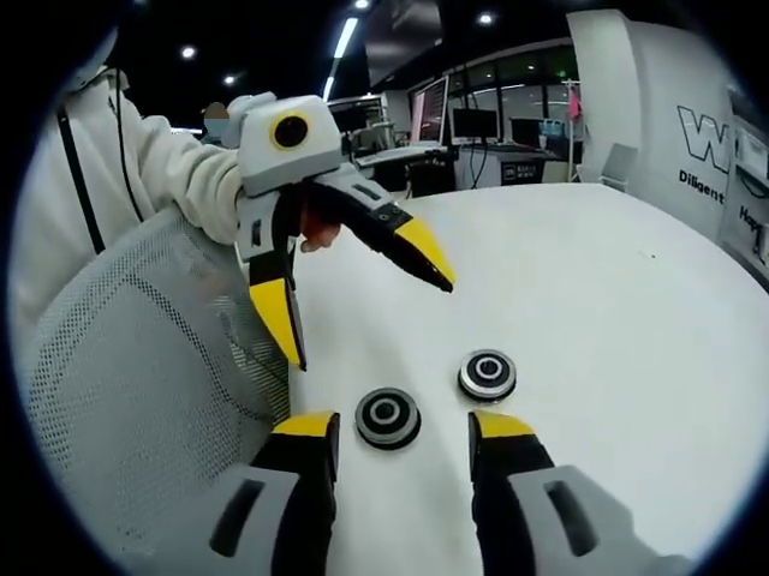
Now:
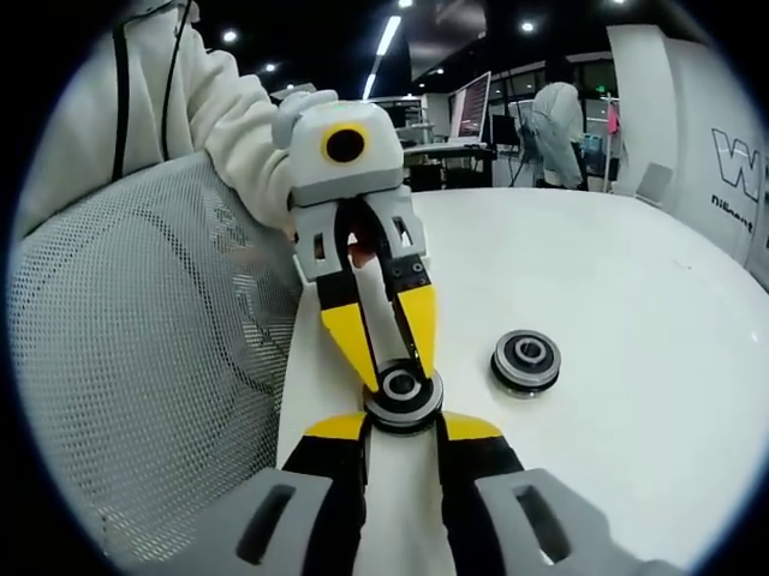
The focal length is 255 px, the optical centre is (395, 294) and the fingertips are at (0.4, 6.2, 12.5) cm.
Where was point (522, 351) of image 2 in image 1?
[481, 369]
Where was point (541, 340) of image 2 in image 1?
[498, 357]
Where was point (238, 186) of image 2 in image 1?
[201, 221]
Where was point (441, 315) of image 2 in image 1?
[409, 337]
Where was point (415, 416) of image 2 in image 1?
[398, 435]
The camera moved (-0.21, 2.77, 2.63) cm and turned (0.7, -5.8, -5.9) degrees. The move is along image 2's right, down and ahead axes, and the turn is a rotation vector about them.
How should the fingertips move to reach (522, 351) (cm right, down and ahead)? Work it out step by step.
In image 1: (481, 369)
Lens distortion: noticeable, but triangulation still works here
Corrected for the turn = (481, 369) rotated by (-0.7, 5.8, 5.9) degrees = (502, 386)
Shift in y = 386 − 351 = 35 px
Pixels from centre = 386 − 294 = 92 px
Depth = (focal length × move down − pixels from centre × move ahead) ÷ shift = (255 × 2.77 − 92 × 2.63) ÷ 35 = (706.35 − 241.96) ÷ 35 = 464.39 ÷ 35 = 13.3 cm
Right of the camera ≈ 7.4 cm
Down from the camera ≈ 3.3 cm
Offset = (right, down, depth) − fingertips = (7.4, 3.3, 13.3) − (0.4, 6.2, 12.5) = (7.0, -2.9, 0.8) cm
Would the fingertips close on that exact spot? no
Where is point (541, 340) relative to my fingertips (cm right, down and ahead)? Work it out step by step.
In image 1: (498, 357)
Lens distortion: noticeable, but triangulation still works here
Corrected for the turn = (498, 357) rotated by (-0.7, 5.8, 5.9) degrees = (522, 376)
Shift in y = 376 − 340 = 36 px
Pixels from centre = 376 − 294 = 82 px
Depth = (focal length × move down − pixels from centre × move ahead) ÷ shift = (255 × 2.77 − 82 × 2.63) ÷ 36 = (706.35 − 215.66) ÷ 36 = 490.69 ÷ 36 = 13.6 cm
Right of the camera ≈ 8.9 cm
Down from the camera ≈ 2.8 cm
Offset = (right, down, depth) − fingertips = (8.9, 2.8, 13.6) − (0.4, 6.2, 12.5) = (8.5, -3.4, 1.1) cm
Would the fingertips close on that exact spot? no
